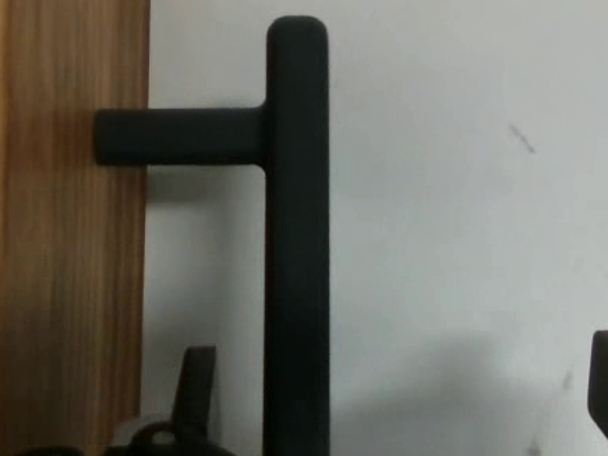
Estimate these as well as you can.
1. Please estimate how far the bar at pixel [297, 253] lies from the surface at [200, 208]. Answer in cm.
8.0 centimetres
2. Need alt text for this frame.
Close-up of a black bar handle against a pale surface beside a strip of wood grain.
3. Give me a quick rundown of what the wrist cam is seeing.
A black bar-style handle with a side post runs vertically in front of a pale, slightly scuffed surface. A strip of brown wood grain runs down the left side. Dark parts, probably the gripper's, poke in at the bottom left and right edge.
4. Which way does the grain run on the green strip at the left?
The strip is brown; its grain runs vertically.
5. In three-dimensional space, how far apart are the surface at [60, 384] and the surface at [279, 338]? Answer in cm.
4.7 centimetres
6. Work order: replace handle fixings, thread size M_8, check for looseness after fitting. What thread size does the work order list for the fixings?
The work order lists thread size M_8.
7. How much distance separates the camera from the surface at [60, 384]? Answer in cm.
16.7 centimetres
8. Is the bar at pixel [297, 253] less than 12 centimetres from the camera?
no
